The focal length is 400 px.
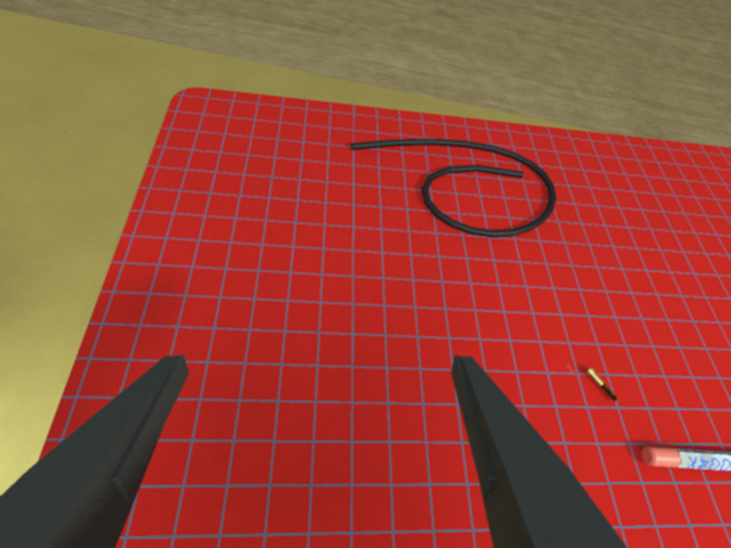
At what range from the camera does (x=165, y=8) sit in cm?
137.1

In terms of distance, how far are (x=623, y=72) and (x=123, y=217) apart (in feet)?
6.38

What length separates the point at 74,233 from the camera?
220mm

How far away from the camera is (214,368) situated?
0.629 ft

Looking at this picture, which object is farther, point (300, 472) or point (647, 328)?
point (647, 328)

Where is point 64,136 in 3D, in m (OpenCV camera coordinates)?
(-0.192, -0.088, 0.253)

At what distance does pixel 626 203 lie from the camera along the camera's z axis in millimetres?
291

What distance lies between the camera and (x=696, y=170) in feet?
1.06

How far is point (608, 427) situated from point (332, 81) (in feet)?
0.99

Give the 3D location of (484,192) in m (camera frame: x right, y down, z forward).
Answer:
(0.083, -0.057, 0.277)

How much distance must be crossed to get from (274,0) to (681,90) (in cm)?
162.5

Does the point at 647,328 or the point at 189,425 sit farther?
the point at 647,328

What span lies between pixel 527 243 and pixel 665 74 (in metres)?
1.93

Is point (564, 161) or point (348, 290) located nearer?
point (348, 290)

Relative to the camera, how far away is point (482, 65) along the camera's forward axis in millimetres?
1465

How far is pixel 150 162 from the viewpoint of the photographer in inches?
9.82

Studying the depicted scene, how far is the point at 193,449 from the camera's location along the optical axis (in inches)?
6.82
